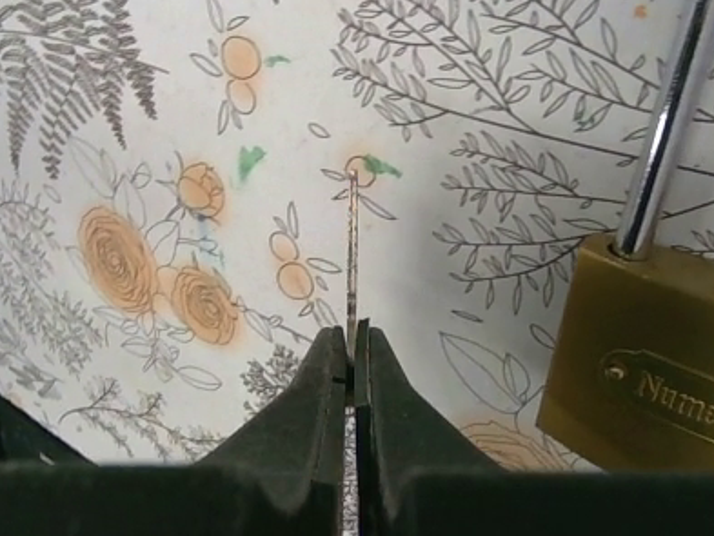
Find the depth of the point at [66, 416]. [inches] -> 12.3 in
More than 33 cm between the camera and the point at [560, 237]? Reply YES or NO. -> NO
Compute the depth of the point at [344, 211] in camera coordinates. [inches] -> 7.0 in
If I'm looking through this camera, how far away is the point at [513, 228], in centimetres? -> 15.3 cm
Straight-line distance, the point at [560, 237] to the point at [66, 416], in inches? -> 9.7 in
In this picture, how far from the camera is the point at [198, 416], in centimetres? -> 25.1 cm
